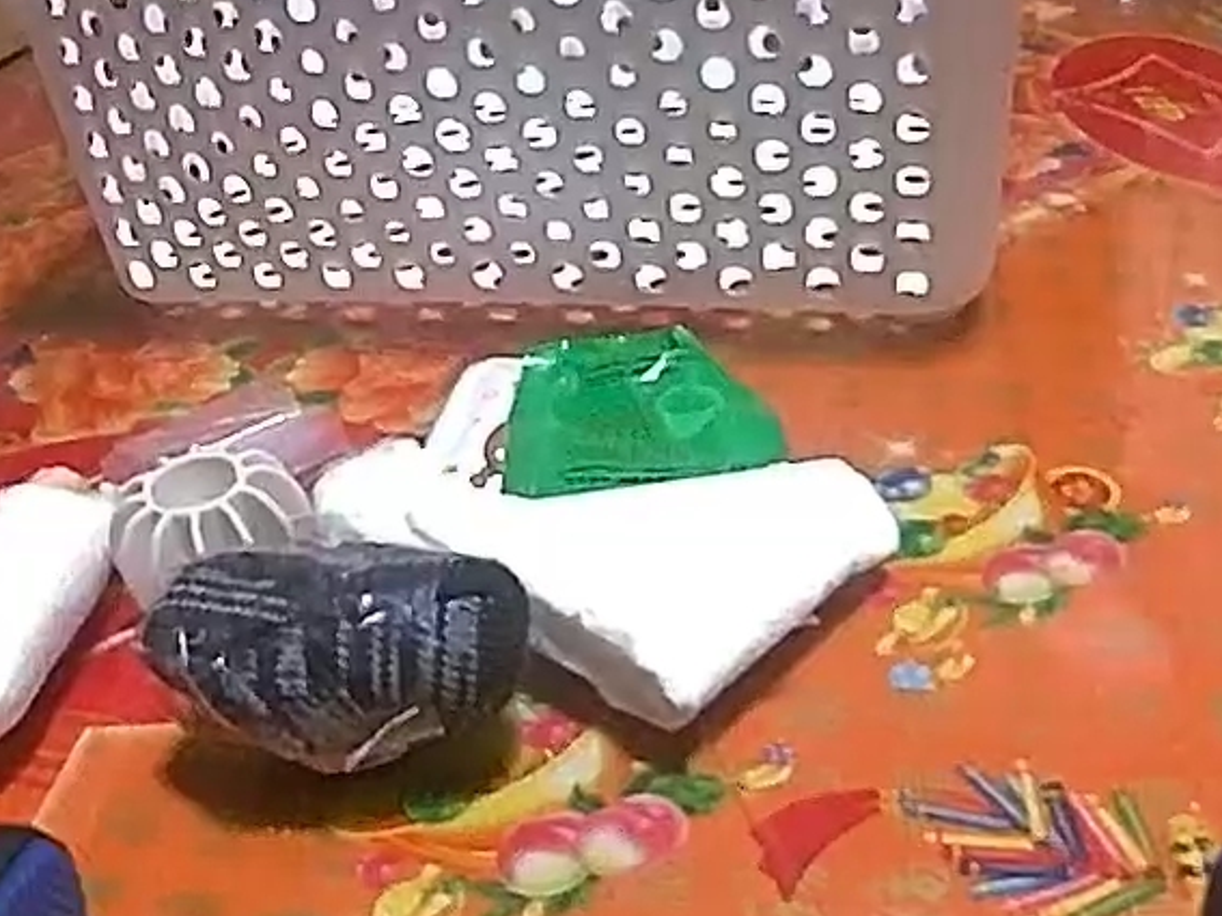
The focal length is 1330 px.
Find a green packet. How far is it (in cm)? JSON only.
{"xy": [639, 414], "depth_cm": 30.9}
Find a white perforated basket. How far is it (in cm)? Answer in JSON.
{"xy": [533, 89], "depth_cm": 31.6}
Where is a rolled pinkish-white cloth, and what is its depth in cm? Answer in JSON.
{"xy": [3, 615], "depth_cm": 24.9}
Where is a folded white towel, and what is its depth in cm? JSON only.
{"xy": [662, 561], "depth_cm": 24.6}
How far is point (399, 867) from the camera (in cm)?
22.5
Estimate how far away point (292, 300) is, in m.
0.381
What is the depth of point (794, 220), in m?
0.329
